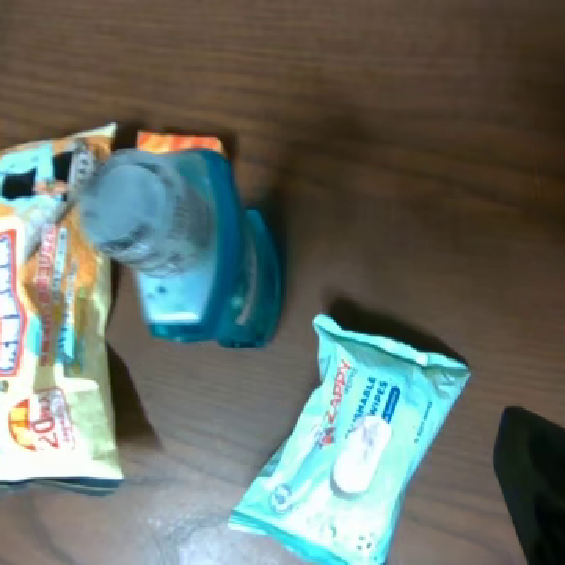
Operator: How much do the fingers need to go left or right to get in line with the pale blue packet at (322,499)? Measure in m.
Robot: Right by 0.047 m
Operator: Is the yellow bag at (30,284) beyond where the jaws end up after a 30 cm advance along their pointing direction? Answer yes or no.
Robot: No
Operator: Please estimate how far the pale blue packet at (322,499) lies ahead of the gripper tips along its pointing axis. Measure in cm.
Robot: 11.1 cm
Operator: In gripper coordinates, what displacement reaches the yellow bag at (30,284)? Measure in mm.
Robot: Left by 107 mm, down by 46 mm, forward by 177 mm
